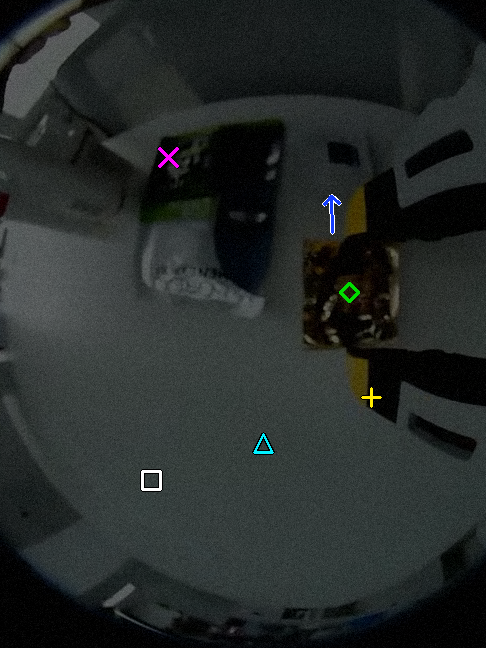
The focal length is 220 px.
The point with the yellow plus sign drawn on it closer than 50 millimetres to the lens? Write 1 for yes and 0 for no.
0

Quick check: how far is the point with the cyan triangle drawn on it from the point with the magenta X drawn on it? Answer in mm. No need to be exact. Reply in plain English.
Straight-line distance, the point with the cyan triangle drawn on it to the point with the magenta X drawn on it: 251 millimetres.

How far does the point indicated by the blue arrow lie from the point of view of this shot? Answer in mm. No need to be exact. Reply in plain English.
The distance between the lens and the point indicated by the blue arrow is 120 millimetres.

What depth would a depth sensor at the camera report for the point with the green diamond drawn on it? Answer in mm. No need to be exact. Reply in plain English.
The point with the green diamond drawn on it is at a depth of 115 millimetres.

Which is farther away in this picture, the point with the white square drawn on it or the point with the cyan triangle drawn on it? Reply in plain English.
Of the pair the point with the white square drawn on it and the point with the cyan triangle drawn on it, the one farther out is the point with the white square drawn on it.

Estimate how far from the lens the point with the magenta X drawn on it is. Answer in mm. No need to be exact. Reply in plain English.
The estimated depth of the point with the magenta X drawn on it from the camera is 149 millimetres.

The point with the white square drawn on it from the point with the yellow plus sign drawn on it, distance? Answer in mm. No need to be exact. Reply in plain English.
The point with the white square drawn on it and the point with the yellow plus sign drawn on it sit about 261 millimetres from each other.

